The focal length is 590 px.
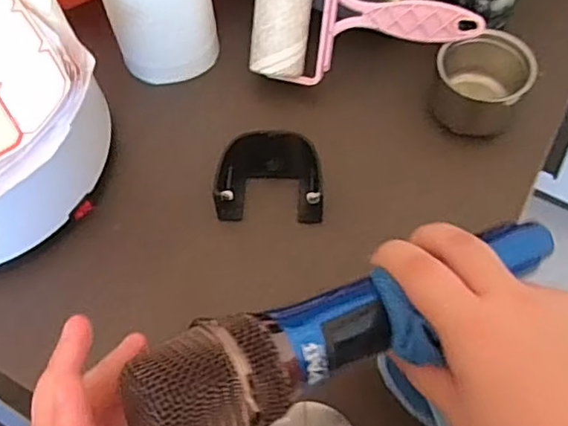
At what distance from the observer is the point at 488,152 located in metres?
0.444

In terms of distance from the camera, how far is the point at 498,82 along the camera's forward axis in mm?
457

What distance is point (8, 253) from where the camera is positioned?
397 millimetres

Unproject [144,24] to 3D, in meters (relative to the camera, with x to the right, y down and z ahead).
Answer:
(-0.101, -0.136, 0.425)

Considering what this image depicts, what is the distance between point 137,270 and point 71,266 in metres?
0.047

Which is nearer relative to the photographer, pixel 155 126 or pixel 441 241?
pixel 441 241

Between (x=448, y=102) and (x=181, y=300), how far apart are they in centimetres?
24.4

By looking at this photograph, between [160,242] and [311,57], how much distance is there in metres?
0.185

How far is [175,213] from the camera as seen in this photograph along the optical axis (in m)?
0.428

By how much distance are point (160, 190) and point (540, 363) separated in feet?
0.934

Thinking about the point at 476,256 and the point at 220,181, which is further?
the point at 220,181

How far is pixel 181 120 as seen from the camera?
458mm

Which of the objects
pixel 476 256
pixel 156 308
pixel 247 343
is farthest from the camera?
pixel 156 308

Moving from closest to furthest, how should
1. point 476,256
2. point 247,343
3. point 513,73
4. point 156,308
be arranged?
point 247,343
point 476,256
point 156,308
point 513,73

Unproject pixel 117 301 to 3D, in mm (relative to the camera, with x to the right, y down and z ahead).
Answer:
(-114, 61, 405)

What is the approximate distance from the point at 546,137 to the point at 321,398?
25.6cm

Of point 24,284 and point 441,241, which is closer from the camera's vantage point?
point 441,241

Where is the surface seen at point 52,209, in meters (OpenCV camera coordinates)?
(-0.158, -0.003, 0.403)

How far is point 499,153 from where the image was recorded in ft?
1.455

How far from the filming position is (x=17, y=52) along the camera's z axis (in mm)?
352

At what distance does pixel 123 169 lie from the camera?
17.28 inches

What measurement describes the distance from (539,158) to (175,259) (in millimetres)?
275

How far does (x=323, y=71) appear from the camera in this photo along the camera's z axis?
1.513 feet
